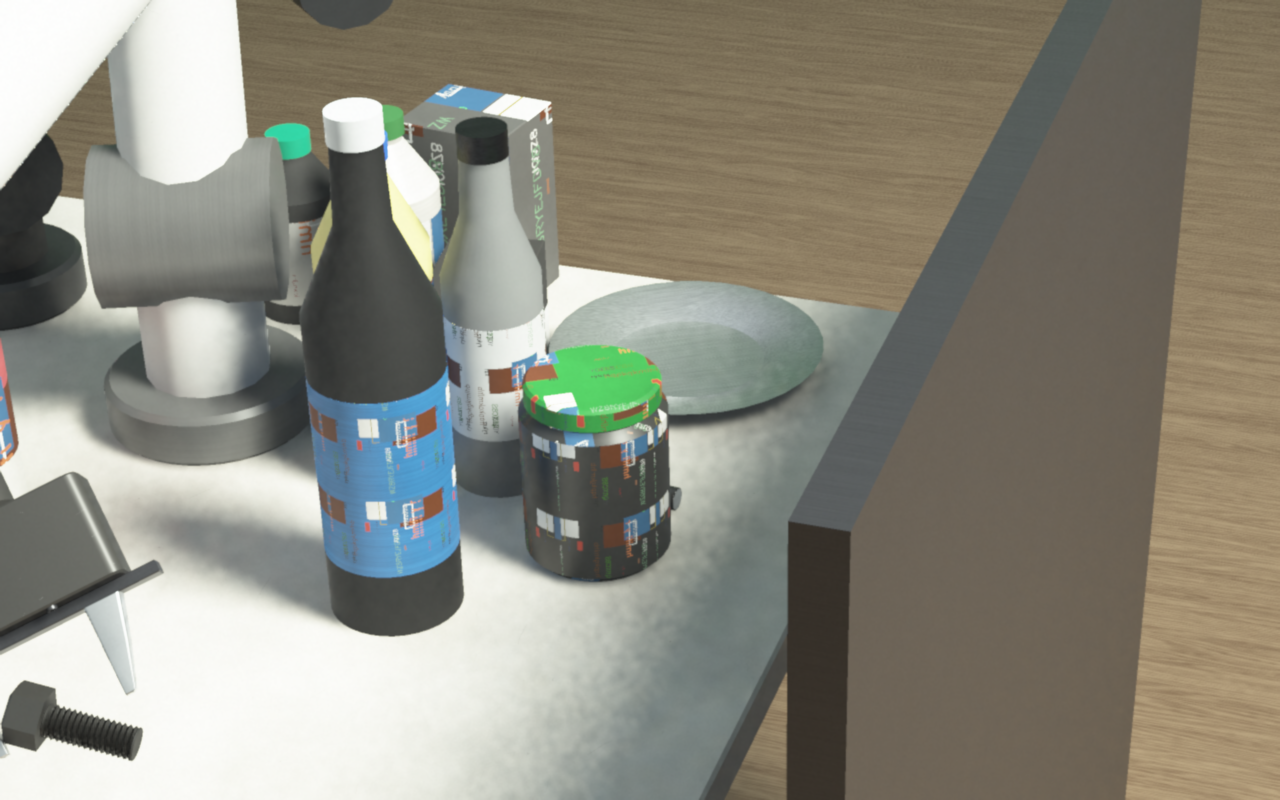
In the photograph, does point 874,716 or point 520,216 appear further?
point 520,216

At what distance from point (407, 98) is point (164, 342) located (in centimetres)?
211.4

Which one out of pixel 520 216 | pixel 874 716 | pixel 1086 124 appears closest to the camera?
pixel 874 716

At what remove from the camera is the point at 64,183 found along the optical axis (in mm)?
3345

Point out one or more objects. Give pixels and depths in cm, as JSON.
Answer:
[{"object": "plate", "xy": [703, 340], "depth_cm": 162.3}, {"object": "bolt", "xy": [47, 720], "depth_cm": 105.5}]

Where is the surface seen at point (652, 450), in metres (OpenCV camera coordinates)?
(0.007, 0.028, 1.355)

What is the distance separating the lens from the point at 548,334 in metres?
1.629

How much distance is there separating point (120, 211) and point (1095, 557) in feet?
1.996

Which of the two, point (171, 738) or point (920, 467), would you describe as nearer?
point (920, 467)

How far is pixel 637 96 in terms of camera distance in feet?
11.664

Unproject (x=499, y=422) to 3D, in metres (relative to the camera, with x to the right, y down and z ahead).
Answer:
(-0.084, 0.013, 1.441)

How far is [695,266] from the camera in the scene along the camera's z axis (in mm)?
3078

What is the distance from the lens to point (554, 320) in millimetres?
1662

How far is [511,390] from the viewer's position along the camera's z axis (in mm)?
1432

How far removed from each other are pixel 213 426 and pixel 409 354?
0.271m

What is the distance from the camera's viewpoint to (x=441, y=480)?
1316 millimetres

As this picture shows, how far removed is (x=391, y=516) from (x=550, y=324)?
37.6 cm

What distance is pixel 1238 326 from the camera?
2905mm
